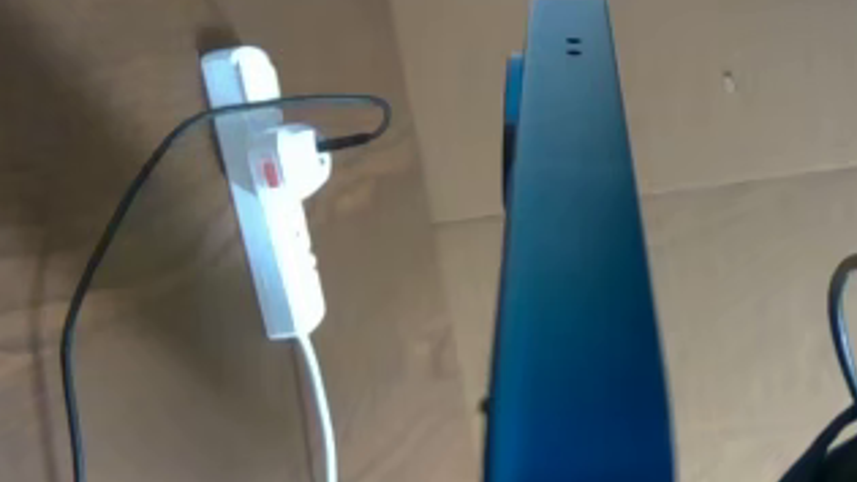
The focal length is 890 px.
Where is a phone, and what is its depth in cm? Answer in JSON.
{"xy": [572, 306], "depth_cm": 7.4}
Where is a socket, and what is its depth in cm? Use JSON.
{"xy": [284, 197], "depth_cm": 62.7}
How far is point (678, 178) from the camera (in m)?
0.978
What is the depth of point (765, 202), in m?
0.967
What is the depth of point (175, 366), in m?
0.526
